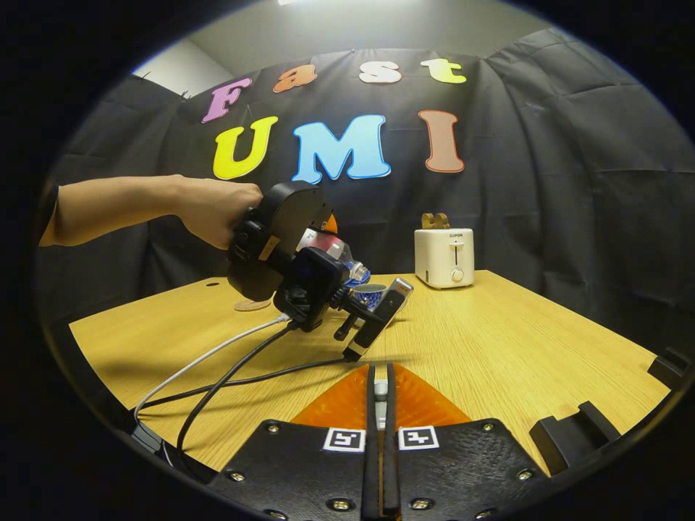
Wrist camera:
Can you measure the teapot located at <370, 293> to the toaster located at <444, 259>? Roughly 255 mm in a straight line.
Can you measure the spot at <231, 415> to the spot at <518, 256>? Roughly 840 mm in a straight line.
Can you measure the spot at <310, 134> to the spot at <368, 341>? Roughly 821 mm in a straight line.
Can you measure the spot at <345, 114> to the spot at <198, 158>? Roughly 677 mm in a straight line.
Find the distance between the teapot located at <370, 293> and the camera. Roughly 350 mm from the viewpoint.
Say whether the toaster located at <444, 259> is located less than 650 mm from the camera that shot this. yes
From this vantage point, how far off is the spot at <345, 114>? Approximately 709 mm.
